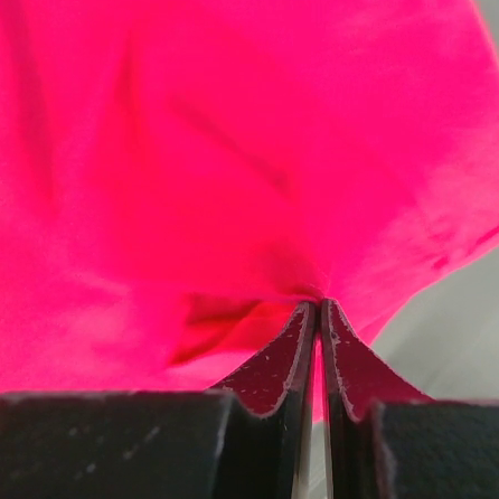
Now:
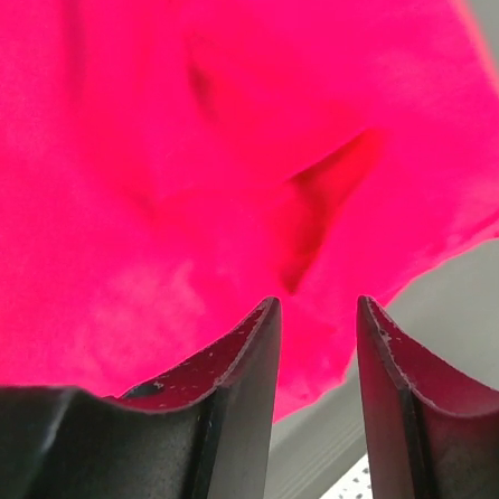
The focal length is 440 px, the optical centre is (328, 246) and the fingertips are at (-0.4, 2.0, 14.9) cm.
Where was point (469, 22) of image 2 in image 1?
[483, 28]
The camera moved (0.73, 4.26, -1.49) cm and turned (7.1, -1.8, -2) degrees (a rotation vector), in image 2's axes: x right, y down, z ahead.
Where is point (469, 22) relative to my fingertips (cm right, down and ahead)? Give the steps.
Same point in image 1: (483, 28)
Lens distortion: small
Corrected for the turn = (483, 28) rotated by (-7.1, 1.8, 2) degrees = (497, 96)
Disparity in y = 96 − 22 = 74 px
Pixels from centre = 96 − 246 = -150 px
Depth = (focal length × move down − pixels from centre × move ahead) ÷ disparity = (440 × 4.26 − (-150) × (-1.49)) ÷ 74 = (1874.4 − 223.5) ÷ 74 = 1650.9 ÷ 74 = 22.3 cm
Right of the camera ≈ 7.2 cm
Down from the camera ≈ -11.5 cm
From the fingertips = (right, down, depth) − fingertips = (7.2, -11.5, 22.3) − (-0.4, 2.0, 14.9) = (7.6, -13.5, 7.4) cm
Between the fingers? no
